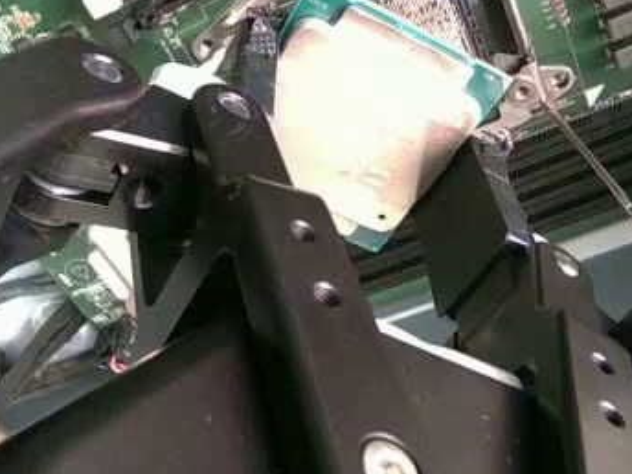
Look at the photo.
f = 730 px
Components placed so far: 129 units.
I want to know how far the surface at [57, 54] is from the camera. 10.1 cm.
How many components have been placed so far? 129 units.
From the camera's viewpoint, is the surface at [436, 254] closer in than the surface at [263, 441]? Nope.
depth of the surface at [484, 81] 15.2 cm.
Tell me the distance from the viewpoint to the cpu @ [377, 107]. 14.4 cm.
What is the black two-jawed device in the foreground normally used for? Gripping and moving objects.
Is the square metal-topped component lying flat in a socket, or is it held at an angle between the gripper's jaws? It is held at an angle between the gripper's jaws.
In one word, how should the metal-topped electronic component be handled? Gently
